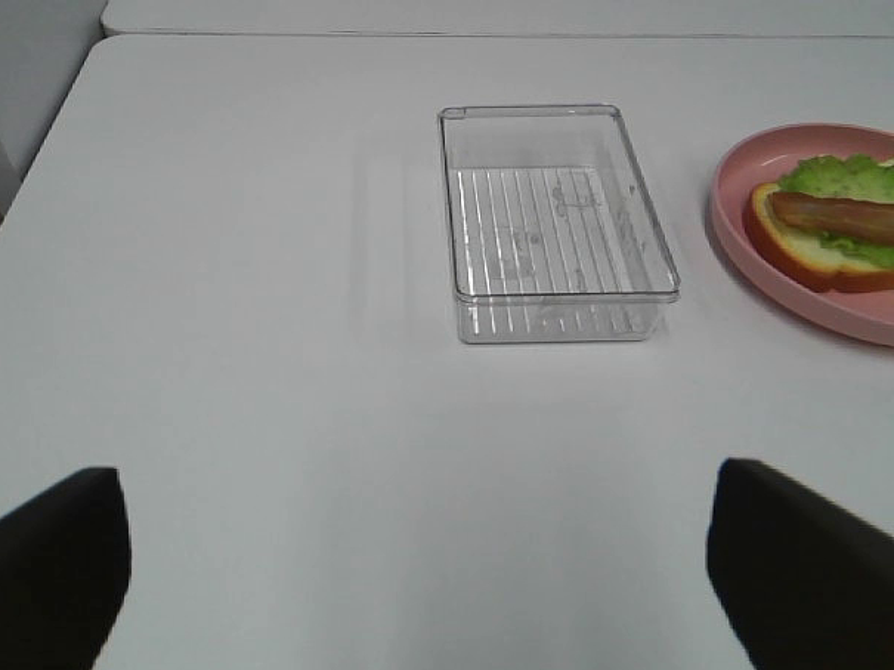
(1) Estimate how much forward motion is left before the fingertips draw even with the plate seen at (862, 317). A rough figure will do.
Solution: About 12 in
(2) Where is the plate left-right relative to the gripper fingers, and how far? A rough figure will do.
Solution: 11 in to the right
